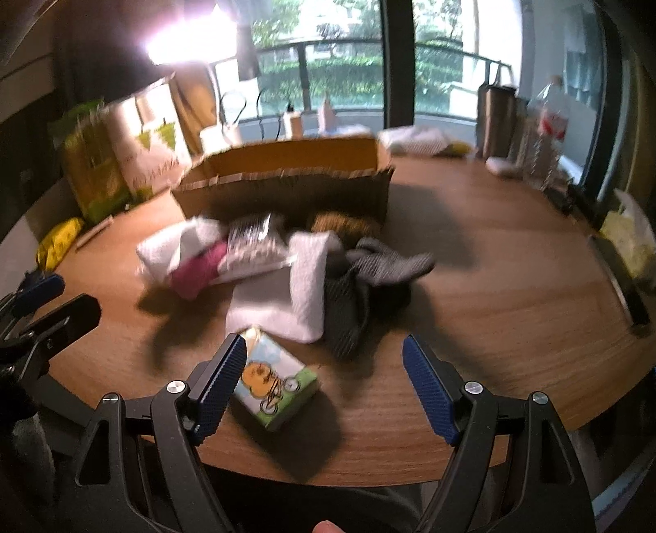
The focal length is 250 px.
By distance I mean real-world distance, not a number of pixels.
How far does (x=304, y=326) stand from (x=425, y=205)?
0.738ft

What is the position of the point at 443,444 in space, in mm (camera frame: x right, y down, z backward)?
(77, 115, -120)

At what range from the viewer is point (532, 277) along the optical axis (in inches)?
7.91

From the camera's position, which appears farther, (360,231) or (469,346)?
(360,231)

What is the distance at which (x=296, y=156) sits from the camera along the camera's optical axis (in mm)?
344

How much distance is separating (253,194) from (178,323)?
15.2cm

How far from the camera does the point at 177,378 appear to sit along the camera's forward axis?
16.7 centimetres

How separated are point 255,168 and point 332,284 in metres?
0.256

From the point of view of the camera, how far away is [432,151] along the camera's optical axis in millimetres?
409

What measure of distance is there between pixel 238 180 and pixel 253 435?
0.231 meters

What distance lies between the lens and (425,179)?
1.154ft

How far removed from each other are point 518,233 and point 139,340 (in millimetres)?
447

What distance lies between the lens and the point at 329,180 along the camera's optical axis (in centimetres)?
23.7

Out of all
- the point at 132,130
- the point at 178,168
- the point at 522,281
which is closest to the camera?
the point at 522,281

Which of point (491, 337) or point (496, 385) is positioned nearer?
point (496, 385)

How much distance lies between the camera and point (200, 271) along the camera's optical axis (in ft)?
0.690

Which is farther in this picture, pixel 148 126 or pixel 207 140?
pixel 207 140

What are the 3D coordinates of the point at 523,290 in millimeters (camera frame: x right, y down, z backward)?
(199, 23, -193)

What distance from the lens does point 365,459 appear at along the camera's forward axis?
0.122m

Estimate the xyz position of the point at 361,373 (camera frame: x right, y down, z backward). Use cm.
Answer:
(2.6, 7.4, -16.5)

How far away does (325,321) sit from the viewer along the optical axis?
178 mm

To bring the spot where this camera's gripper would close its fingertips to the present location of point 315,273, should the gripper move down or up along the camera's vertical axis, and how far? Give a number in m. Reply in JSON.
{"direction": "up", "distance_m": 0.033}

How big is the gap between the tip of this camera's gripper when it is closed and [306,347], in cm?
6.1

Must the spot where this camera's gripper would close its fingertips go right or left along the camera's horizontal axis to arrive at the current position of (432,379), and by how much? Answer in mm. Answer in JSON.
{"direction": "right", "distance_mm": 39}

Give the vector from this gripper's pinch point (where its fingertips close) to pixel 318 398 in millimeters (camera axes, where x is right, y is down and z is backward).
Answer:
(-5, 52, -26)

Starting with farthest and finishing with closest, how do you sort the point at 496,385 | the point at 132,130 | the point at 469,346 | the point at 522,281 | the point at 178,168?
1. the point at 178,168
2. the point at 132,130
3. the point at 522,281
4. the point at 469,346
5. the point at 496,385
